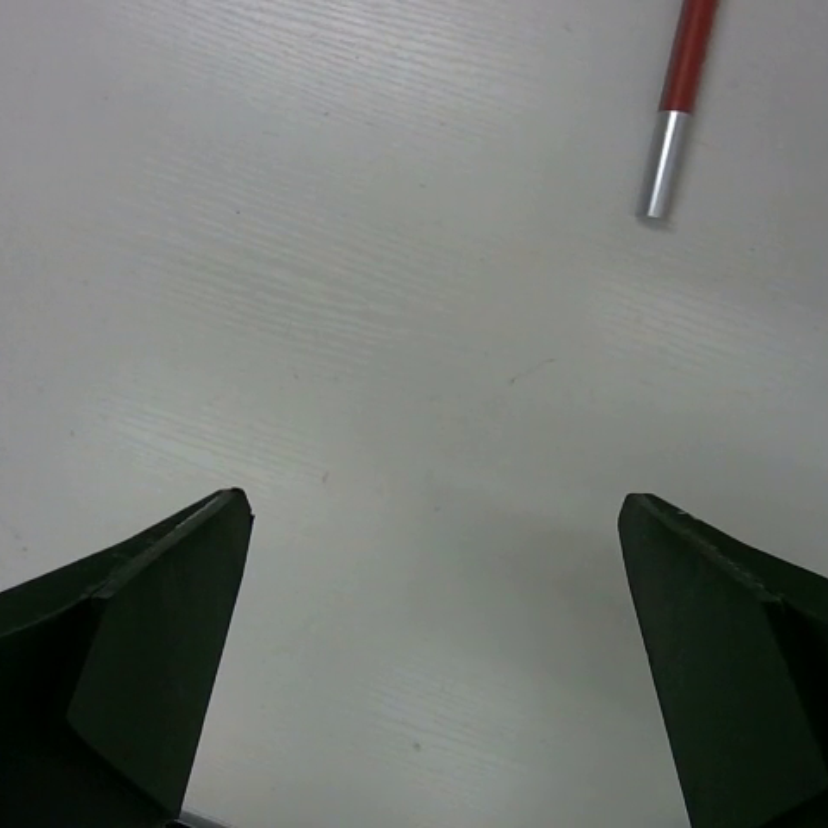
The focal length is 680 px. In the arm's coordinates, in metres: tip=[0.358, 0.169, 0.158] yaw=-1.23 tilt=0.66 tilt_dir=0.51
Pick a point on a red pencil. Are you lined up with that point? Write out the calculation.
Red pencil: pixel (675, 94)
Going straight down, the gripper lands at: (480, 386)
Offset right in the image: about 0.073 m
Offset up in the image: about 0.114 m
Image right, in the arm's axes = (cos(yaw), sin(yaw)) = (cos(-1.23), sin(-1.23)) = (0.334, -0.942)
Image up, in the arm's axes = (-sin(yaw), cos(yaw)) = (0.942, 0.334)
Move = offset right * image right + offset up * image up = 0.073 * (0.334, -0.942) + 0.114 * (0.942, 0.334) = (0.132, -0.031) m
Goal = tip + move = (0.358, 0.169) + (0.132, -0.031) = (0.490, 0.138) m
Length of the move = sqrt(0.132^2 + (-0.031)^2) = 0.136 m
Lined up (within 0.02 m)? 0.136 >= 0.02, so no
